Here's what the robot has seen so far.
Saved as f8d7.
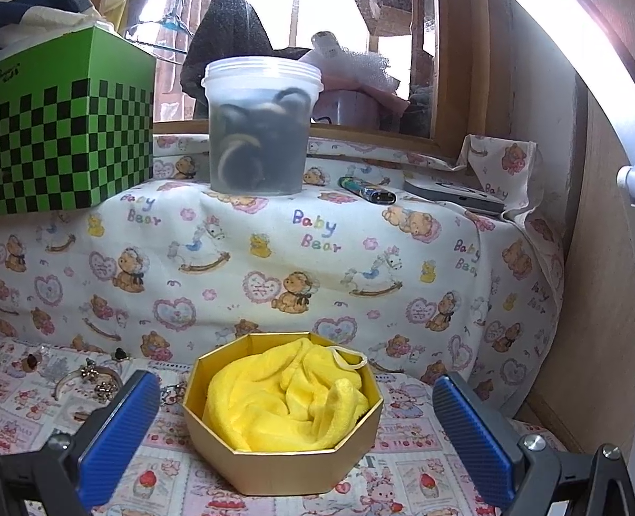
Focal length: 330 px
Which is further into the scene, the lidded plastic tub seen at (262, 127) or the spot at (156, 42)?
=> The spot at (156, 42)
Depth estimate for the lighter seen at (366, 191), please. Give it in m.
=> 0.255 metres
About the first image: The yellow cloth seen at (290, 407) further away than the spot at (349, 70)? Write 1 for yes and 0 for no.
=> 0
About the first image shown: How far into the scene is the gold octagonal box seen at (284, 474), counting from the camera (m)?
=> 0.137 metres
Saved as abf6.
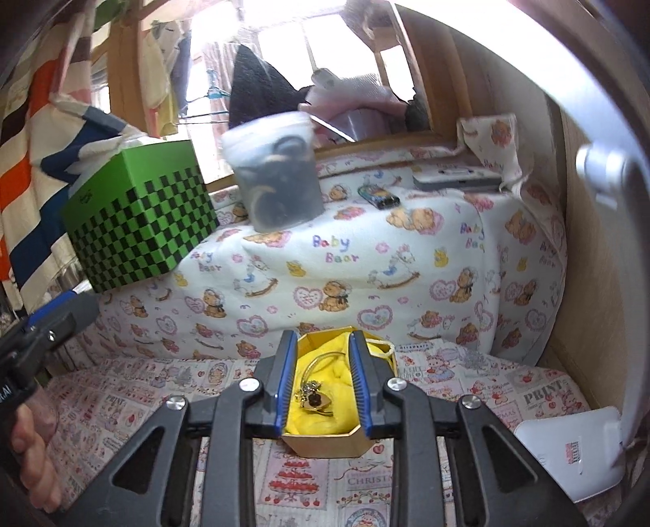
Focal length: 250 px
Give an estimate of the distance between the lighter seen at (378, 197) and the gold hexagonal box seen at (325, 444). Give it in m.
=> 0.208 metres
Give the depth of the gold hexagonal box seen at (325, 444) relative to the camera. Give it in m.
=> 0.144 metres
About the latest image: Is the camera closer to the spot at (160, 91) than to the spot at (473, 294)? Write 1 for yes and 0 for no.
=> 0
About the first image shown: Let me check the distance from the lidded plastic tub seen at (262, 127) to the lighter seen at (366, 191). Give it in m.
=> 0.096 metres
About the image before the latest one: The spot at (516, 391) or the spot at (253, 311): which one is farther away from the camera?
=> The spot at (516, 391)
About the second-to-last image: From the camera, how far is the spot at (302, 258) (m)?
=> 0.230 metres
